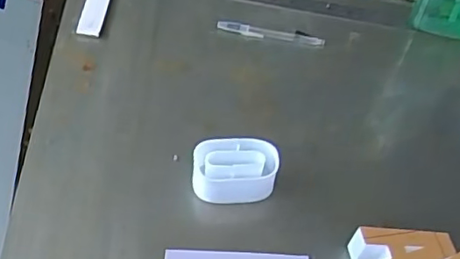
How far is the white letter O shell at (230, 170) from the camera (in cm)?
58.9
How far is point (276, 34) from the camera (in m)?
0.72
